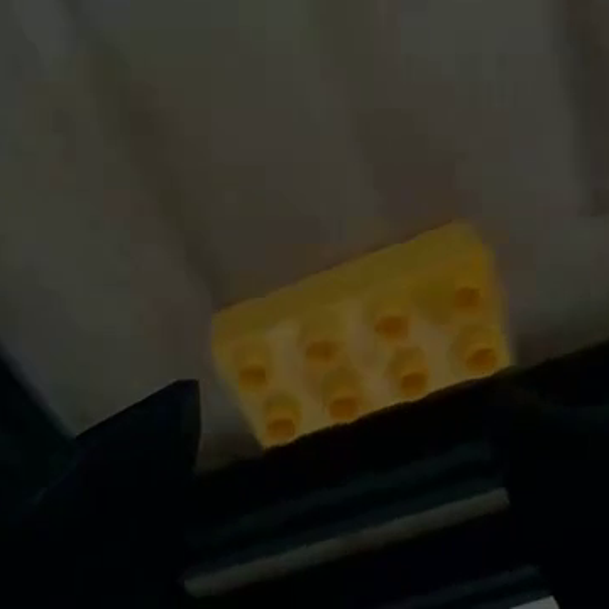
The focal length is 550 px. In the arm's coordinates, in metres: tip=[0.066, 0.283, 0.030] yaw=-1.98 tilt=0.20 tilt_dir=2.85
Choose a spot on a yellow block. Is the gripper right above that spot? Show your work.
Yellow block: pixel (339, 347)
Going straight down, the gripper lands at: (343, 344)
Error right in the image ≈ -0.001 m
Error up in the image ≈ -0.002 m
Image right, in the arm's axes = (cos(yaw), sin(yaw)) = (cos(-1.98), sin(-1.98)) = (-0.398, -0.917)
Image up, in the arm's axes = (-sin(yaw), cos(yaw)) = (0.917, -0.398)
Move = error right × image right + error up × image up = -0.001 × (-0.398, -0.917) + (-0.002) × (0.917, -0.398) = (-0.001, 0.002) m
Target = tip + move = (0.066, 0.283) + (-0.001, 0.002) = (0.065, 0.285) m
Distance to move = √((-0.001)² + 0.002²) = 0.002 m
Lined up (within 0.02 m)? 0.002 < 0.02, so yes
